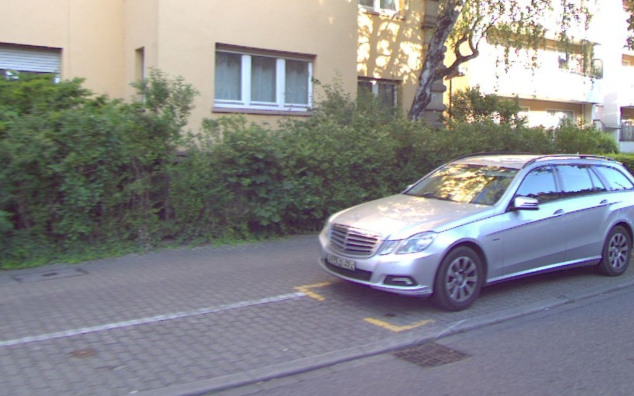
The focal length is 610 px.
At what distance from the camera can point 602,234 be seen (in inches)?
293

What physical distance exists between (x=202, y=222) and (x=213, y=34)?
4.26 metres

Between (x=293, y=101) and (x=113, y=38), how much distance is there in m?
4.04

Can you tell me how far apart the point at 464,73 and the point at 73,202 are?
19.1 m

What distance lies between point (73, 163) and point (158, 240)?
1704 mm

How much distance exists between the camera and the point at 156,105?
31.5ft

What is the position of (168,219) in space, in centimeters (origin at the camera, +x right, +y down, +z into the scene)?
(-228, 31, 950)

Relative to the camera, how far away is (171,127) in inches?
382

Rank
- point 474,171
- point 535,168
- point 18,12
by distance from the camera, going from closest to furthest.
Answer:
point 535,168 < point 474,171 < point 18,12

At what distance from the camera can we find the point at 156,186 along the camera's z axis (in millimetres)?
9471

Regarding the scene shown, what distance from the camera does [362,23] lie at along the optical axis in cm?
1689

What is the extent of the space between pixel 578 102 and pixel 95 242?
25.7m

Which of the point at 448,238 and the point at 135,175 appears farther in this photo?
the point at 135,175

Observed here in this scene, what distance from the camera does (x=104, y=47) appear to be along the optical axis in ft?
42.2

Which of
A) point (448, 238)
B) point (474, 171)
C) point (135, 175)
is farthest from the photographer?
point (135, 175)

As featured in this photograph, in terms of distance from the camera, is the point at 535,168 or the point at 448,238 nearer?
the point at 448,238

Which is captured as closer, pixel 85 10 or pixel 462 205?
pixel 462 205

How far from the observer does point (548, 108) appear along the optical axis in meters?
27.2

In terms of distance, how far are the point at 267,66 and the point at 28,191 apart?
21.8ft

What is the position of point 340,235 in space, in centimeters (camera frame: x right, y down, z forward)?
(26, 37, 655)

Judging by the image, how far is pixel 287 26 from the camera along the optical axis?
1313 cm

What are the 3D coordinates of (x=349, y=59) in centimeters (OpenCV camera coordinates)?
(77, -314, 1421)

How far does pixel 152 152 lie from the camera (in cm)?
904
